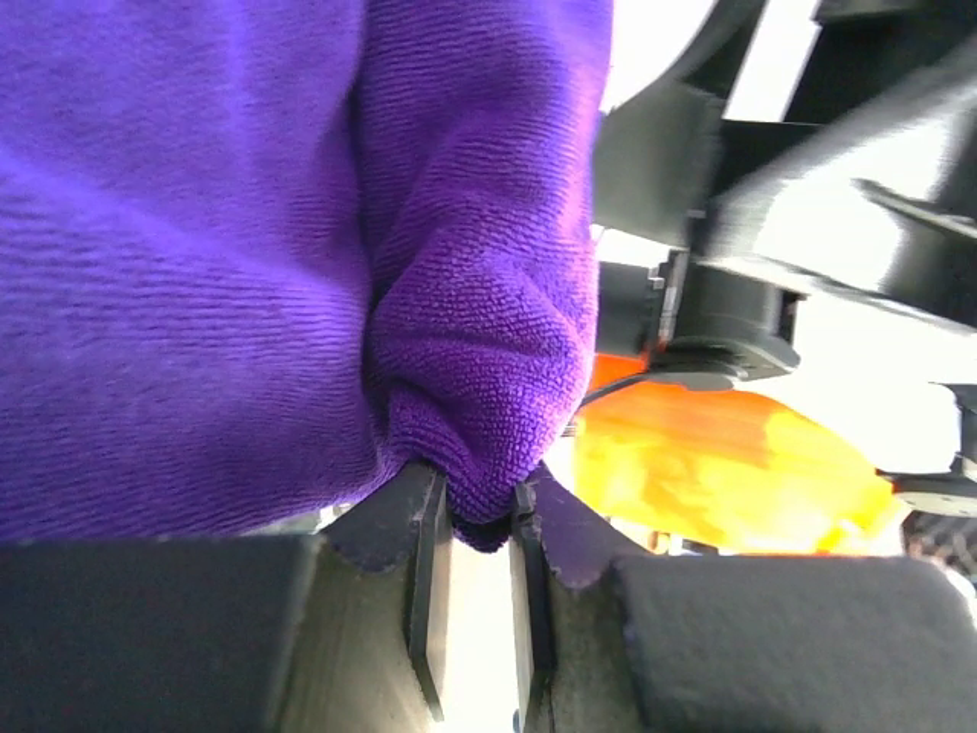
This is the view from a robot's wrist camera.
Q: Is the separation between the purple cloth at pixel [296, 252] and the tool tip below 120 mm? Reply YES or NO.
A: YES.
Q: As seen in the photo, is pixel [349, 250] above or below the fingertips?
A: Above.
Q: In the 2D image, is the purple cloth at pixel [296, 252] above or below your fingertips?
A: Above.
